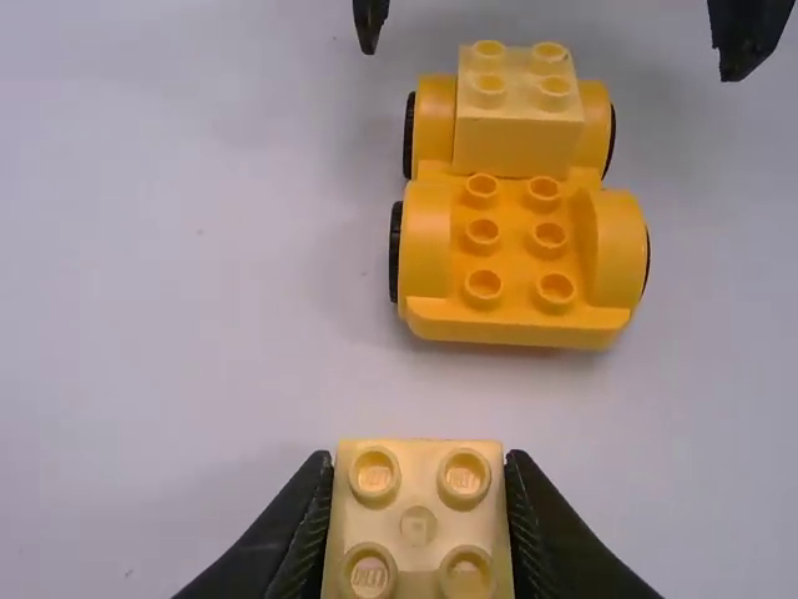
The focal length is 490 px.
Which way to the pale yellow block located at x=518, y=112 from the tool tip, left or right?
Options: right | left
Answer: right
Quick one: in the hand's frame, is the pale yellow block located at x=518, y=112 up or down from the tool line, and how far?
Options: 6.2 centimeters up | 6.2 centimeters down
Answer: 6.2 centimeters up
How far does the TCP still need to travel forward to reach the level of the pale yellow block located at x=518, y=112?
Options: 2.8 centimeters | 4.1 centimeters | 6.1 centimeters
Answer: 6.1 centimeters
